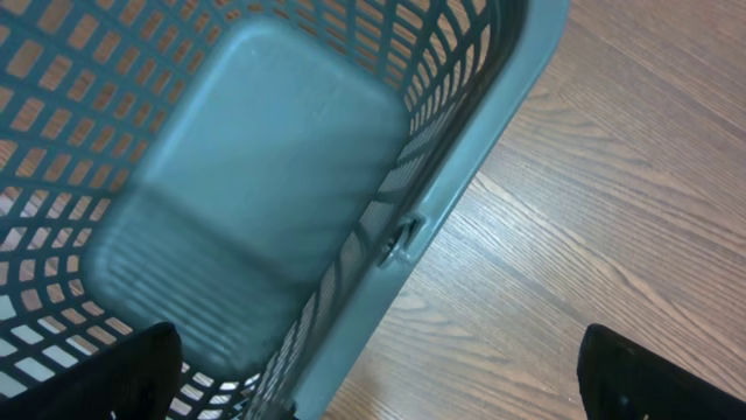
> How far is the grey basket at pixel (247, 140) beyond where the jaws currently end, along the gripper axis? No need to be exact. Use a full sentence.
In the pointing direction, the distance still to close between the jaws and the grey basket is 34 centimeters.
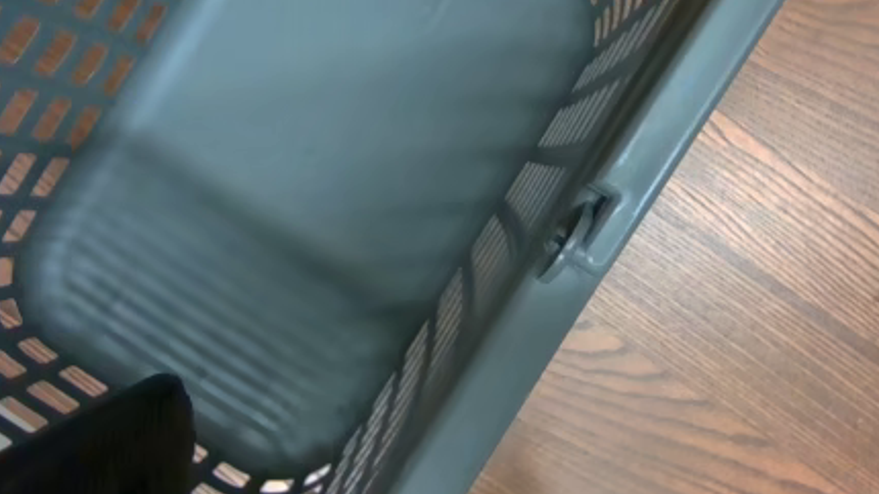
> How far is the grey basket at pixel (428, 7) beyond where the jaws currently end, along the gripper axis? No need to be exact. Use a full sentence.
In the pointing direction, the distance still to close between the jaws and the grey basket is 35 centimeters.
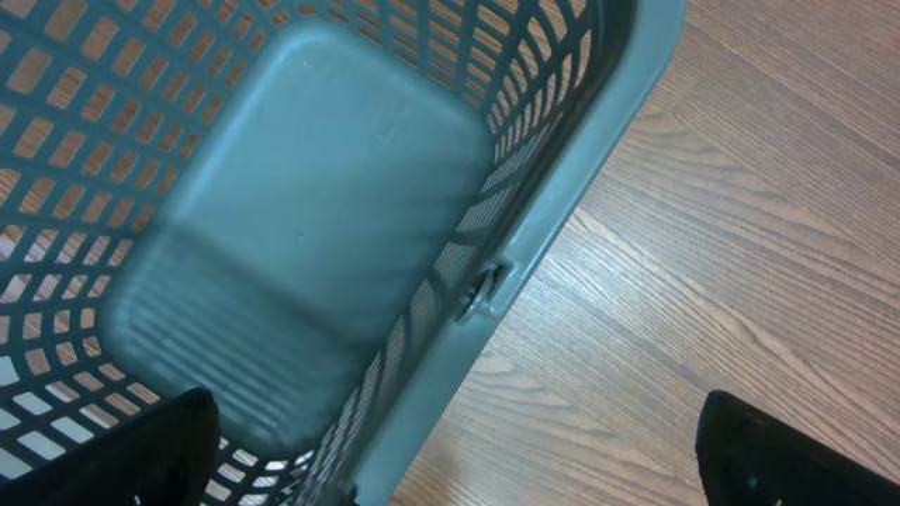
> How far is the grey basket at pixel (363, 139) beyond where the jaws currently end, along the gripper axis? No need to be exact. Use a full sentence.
In the pointing direction, the distance still to close between the jaws and the grey basket is 35 centimeters.
